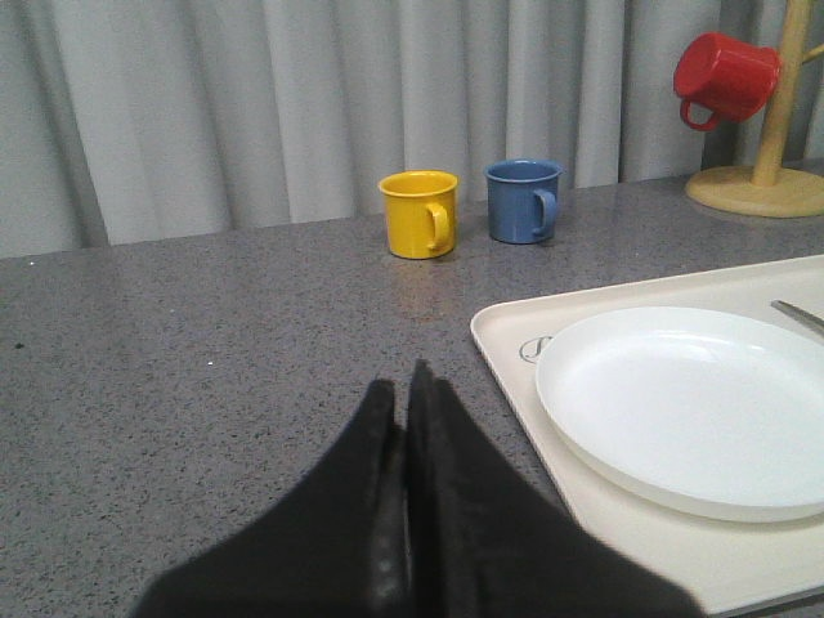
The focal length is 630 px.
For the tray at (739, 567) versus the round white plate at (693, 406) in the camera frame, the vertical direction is down.
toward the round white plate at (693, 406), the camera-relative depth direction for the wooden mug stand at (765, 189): closer
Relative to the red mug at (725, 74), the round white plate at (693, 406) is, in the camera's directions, 0.133 m left, 0.274 m down and 0.234 m back.
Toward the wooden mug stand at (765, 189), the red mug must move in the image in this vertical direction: down.
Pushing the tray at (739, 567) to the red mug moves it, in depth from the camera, farther
